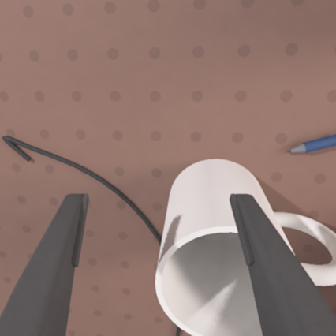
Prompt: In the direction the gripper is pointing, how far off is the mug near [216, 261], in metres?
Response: The mug near [216, 261]: 0.020 m.

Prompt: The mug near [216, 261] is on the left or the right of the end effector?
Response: Should be right.

